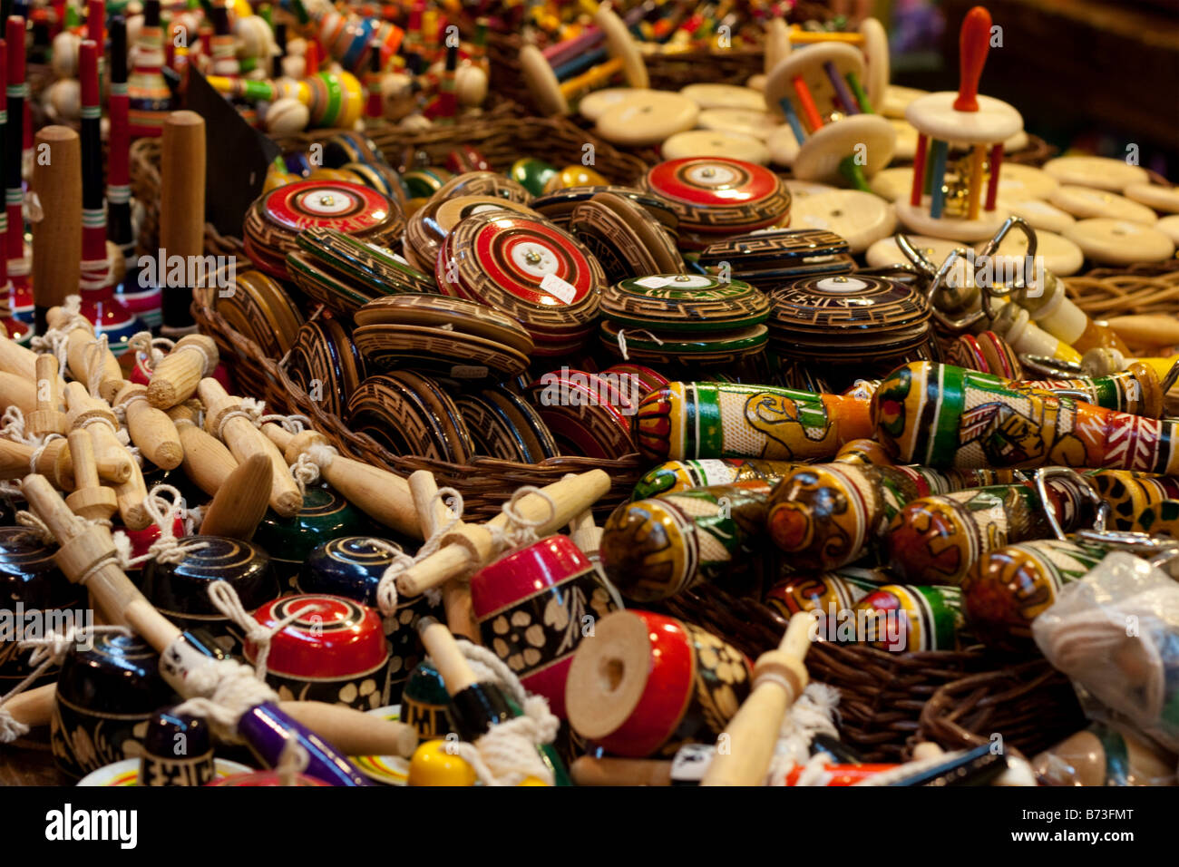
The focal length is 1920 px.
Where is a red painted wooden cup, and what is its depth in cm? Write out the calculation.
Pixel: (652, 685)
Opposite edges: (565, 691), (751, 677)
Span in pixels = √((751 − 565)² + (691 − 677)²) = 187 px
Actual span ≈ 5.6 cm
Distance from the camera = focal length × actual span ÷ span in pixels = 1920 × 5.6 ÷ 187 = 57.5 cm
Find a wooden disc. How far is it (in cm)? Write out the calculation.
Pixel: (719, 193)
Opposite edges: (644, 180), (789, 205)
Span in pixels = √((789 − 644)² + (205 − 180)²) = 147 px
Actual span ≈ 6.8 cm
Distance from the camera = focal length × actual span ÷ span in pixels = 1920 × 6.8 ÷ 147 = 88.8 cm
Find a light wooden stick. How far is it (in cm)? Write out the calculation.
Pixel: (480, 536)
Opposite edges: (397, 588), (608, 477)
Span in pixels = √((608 − 397)² + (588 − 477)²) = 238 px
Actual span ≈ 8.0 cm
Distance from the camera = focal length × actual span ÷ span in pixels = 1920 × 8.0 ÷ 238 = 64.5 cm
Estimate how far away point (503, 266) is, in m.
0.777
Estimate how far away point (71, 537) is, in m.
0.635
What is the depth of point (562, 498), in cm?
67.3
